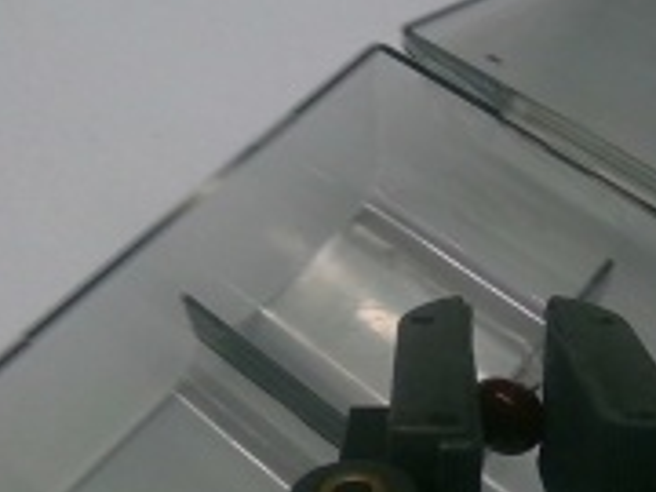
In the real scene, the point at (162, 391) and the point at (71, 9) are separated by 13.1 cm, point to point.
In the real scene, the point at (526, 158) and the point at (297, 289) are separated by 5.9 cm, point to point.
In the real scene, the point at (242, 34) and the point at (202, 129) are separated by 3.6 cm, point to point.
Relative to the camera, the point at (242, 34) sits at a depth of 23.5 cm.
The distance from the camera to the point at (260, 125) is 21.5 cm.
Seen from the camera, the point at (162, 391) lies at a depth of 16.8 cm.
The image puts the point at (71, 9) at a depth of 24.5 cm.
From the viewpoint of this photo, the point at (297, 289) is 18.2 cm away.
